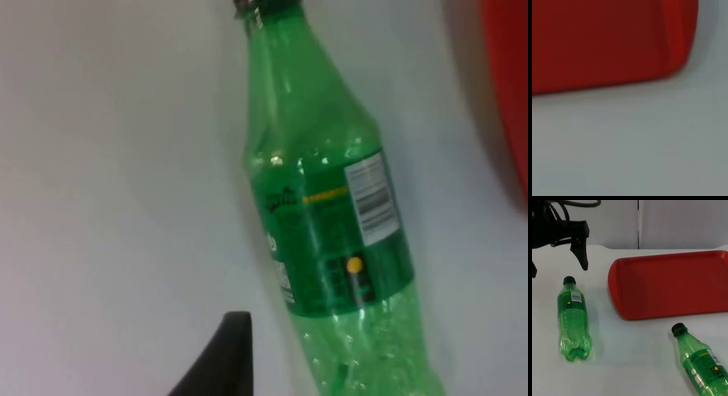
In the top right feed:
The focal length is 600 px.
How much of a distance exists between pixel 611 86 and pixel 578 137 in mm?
60

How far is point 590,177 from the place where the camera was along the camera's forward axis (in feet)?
1.54

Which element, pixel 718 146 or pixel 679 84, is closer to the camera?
pixel 718 146

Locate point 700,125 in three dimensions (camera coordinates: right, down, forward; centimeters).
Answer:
(5.8, 2.2, 49.2)

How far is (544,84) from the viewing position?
534 mm

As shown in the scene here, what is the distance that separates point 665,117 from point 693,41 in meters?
0.09

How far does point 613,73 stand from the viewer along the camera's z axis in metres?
0.54

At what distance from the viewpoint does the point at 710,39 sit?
557mm

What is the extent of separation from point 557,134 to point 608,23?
0.443ft

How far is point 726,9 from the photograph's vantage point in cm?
58.4

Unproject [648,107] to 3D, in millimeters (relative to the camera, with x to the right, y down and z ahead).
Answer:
(15, 8, 511)

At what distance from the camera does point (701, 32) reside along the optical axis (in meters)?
0.56

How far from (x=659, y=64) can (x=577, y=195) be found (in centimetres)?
14.5

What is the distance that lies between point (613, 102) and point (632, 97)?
0.055 ft

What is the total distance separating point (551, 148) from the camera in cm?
49.5

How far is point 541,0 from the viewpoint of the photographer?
0.62 m

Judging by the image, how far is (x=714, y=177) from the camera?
456 mm

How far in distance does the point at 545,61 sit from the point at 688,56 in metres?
0.13

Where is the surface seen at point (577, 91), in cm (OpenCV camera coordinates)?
(-4.6, -0.6, 53.3)
